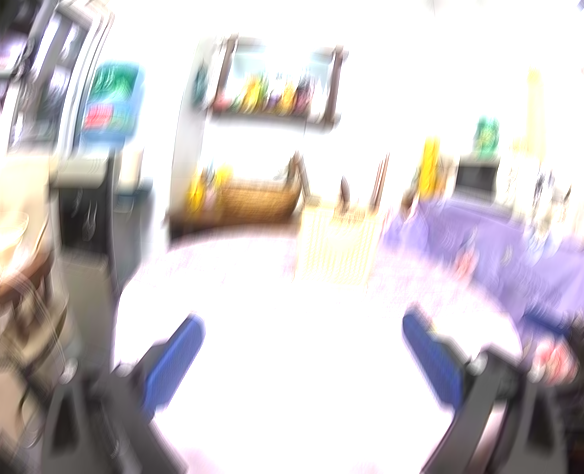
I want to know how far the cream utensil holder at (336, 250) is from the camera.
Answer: Roughly 40.8 cm.
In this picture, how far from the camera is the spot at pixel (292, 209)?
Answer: Maybe 115.8 cm.
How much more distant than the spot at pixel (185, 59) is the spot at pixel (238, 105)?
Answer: About 37.0 cm.
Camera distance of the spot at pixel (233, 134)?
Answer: Close to 131.9 cm.
